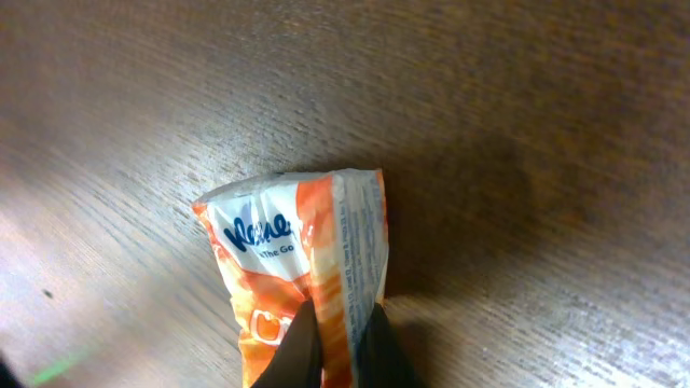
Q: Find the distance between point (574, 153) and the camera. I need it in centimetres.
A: About 7.2 cm.
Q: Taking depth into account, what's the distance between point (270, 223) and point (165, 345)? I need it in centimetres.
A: About 14.6 cm.
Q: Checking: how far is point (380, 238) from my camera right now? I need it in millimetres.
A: About 88 mm.
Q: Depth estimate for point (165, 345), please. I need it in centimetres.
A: About 18.6 cm.
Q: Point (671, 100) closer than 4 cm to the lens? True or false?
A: False.
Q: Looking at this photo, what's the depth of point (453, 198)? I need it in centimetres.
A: About 8.8 cm.
